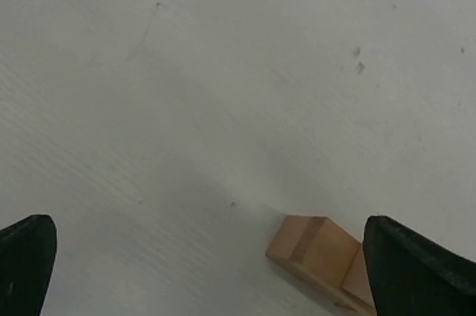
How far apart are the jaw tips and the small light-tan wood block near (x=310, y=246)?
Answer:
Distance from the claw tips to the small light-tan wood block near (x=310, y=246) is estimated at 14.4 cm.
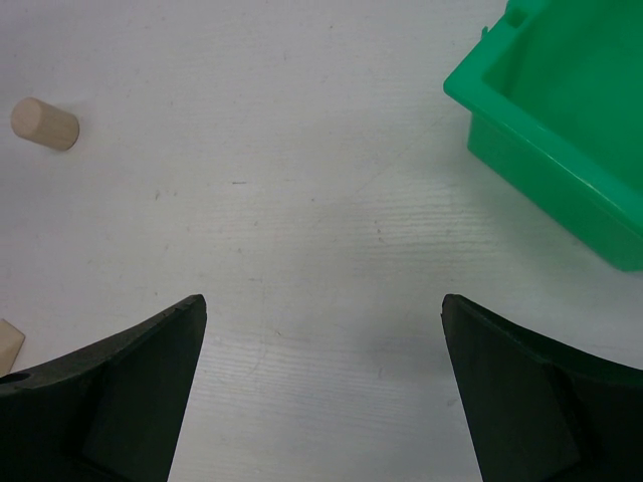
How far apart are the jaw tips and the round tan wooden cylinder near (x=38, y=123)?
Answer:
Distance from the claw tips to the round tan wooden cylinder near (x=38, y=123) is estimated at 24.9 cm.
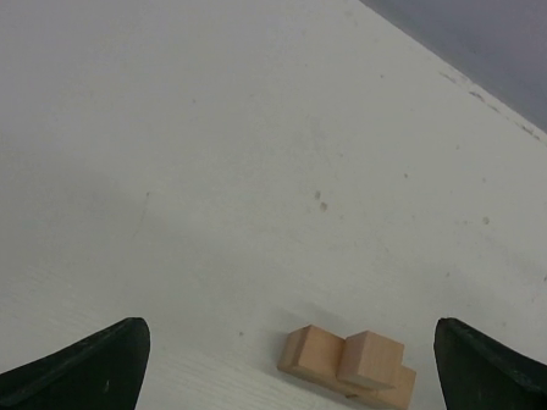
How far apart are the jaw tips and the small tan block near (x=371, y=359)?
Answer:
Distance from the claw tips to the small tan block near (x=371, y=359) is estimated at 16.8 cm.
